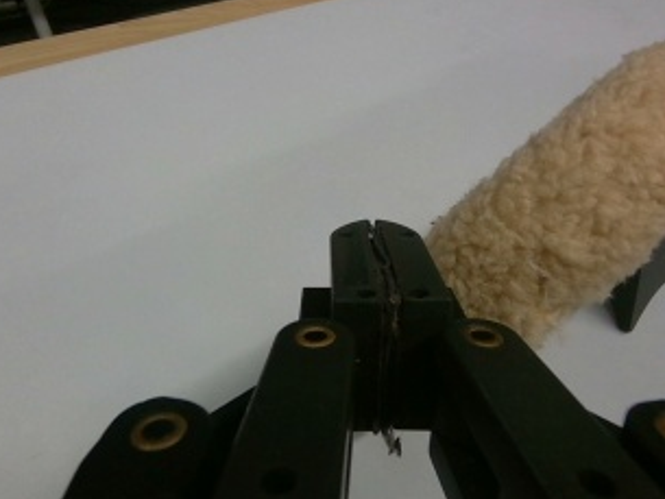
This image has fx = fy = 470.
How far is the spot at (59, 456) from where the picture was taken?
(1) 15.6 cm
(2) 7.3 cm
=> 1
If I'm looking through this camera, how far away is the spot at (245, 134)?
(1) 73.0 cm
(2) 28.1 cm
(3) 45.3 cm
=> 2
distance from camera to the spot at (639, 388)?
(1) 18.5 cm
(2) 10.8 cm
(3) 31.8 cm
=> 1
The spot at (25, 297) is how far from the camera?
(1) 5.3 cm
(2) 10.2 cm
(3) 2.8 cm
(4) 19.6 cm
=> 4
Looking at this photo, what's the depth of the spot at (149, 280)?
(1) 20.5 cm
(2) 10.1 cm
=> 1
